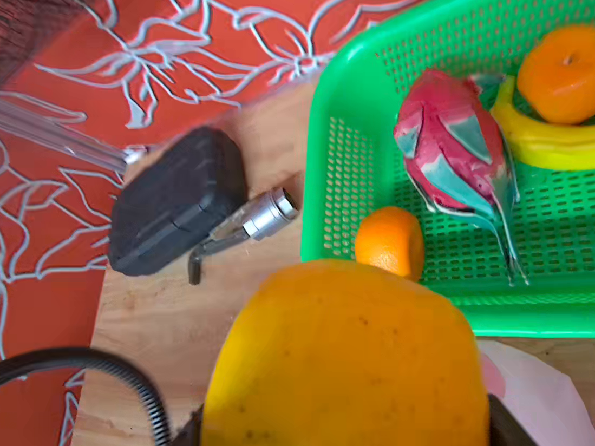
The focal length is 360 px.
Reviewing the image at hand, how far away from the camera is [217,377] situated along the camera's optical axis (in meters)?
0.086

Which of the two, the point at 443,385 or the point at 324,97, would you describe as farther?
the point at 324,97

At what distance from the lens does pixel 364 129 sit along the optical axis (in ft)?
1.286

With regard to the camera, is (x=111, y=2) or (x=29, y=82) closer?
(x=111, y=2)

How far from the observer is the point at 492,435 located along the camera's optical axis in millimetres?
78

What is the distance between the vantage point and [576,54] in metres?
0.253

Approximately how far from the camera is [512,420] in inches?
3.07

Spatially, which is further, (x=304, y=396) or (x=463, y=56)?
(x=463, y=56)

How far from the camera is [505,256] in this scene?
0.942 ft

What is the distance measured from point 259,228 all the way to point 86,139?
0.523 meters

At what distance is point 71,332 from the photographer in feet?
2.499

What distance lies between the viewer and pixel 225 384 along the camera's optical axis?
0.270 feet

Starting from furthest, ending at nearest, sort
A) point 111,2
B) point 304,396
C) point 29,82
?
point 29,82 → point 111,2 → point 304,396

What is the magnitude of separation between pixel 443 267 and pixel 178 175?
0.399m

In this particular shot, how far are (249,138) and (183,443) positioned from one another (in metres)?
0.558

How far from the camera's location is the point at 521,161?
0.987ft

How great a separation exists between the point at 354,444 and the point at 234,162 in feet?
1.707

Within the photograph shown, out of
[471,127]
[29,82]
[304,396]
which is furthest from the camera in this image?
[29,82]

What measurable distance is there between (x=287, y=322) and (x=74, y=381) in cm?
82.2

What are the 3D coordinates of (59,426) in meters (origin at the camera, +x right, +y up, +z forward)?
(-0.411, -0.334, 0.729)

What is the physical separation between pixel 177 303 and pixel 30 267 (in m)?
0.303

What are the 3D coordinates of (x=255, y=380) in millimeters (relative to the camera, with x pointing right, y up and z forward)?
(-8, -30, 78)

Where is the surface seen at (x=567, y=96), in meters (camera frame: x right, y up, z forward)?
(0.215, 0.095, 0.257)
